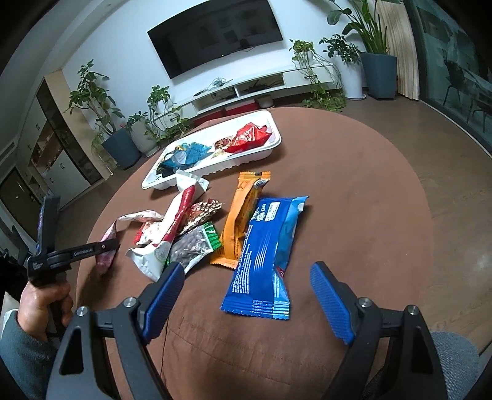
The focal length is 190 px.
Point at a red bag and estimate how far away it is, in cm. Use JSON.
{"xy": [251, 136], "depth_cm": 26.6}
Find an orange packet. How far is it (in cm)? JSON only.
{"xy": [251, 182], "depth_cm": 20.5}
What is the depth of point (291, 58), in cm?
144.9
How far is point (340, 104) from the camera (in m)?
1.39
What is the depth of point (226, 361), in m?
0.12
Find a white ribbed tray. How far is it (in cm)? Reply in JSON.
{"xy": [207, 136], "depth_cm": 41.3}
